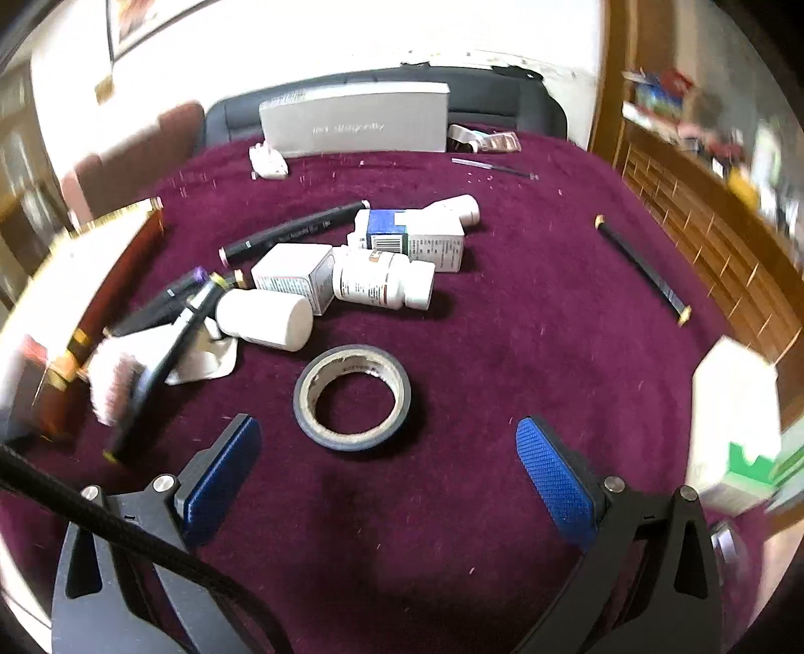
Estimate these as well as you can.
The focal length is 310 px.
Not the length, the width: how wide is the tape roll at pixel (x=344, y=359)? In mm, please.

About 58 mm

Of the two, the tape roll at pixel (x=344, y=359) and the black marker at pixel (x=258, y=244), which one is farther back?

The black marker

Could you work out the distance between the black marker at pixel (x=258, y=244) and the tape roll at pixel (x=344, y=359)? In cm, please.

About 15.6 cm

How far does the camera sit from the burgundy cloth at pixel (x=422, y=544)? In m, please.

About 0.115 m

